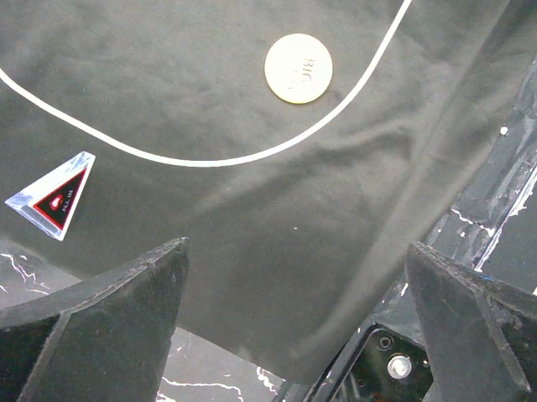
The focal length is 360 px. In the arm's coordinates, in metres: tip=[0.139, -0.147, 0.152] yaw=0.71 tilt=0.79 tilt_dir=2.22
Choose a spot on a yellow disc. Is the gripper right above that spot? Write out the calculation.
Yellow disc: at (297, 63)
Spot straight below the gripper: (288, 211)
Error right in the picture ≈ 0.007 m
Error up in the picture ≈ 0.113 m
Picture right, in the arm's axes = (cos(yaw), sin(yaw)) = (cos(0.71), sin(0.71)) = (0.758, 0.652)
Picture up, in the arm's axes = (-sin(yaw), cos(yaw)) = (-0.652, 0.758)
Move = error right · picture right + error up · picture up = 0.007 · (0.758, 0.652) + 0.113 · (-0.652, 0.758) = (-0.068, 0.090) m
New position = tip + move = (0.139, -0.147) + (-0.068, 0.090) = (0.071, -0.057) m
Length of the move = √((-0.068)² + 0.090²) = 0.113 m
Lined up (within 0.02 m)? 0.113 ≥ 0.02, so no
